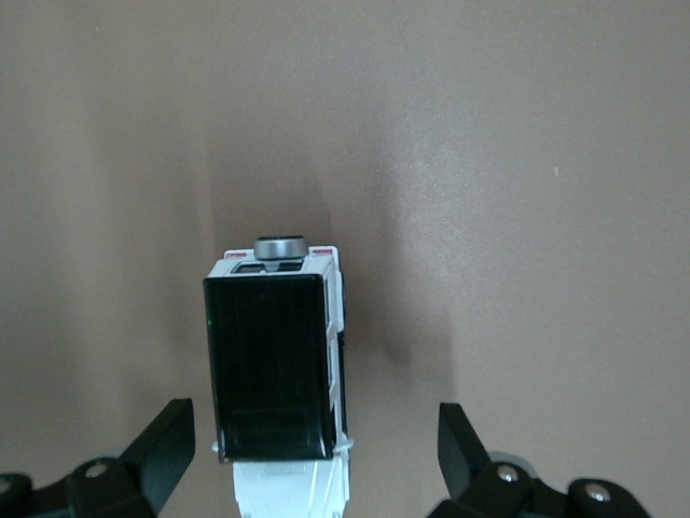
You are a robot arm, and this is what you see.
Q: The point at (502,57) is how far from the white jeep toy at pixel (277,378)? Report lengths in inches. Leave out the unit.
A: 6
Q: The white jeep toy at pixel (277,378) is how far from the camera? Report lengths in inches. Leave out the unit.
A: 5
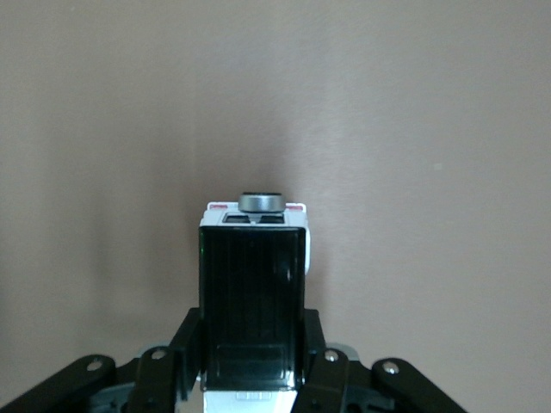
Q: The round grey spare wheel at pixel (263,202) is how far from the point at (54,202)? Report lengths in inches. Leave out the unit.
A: 5
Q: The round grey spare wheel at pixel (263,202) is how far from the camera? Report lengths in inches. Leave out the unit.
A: 6
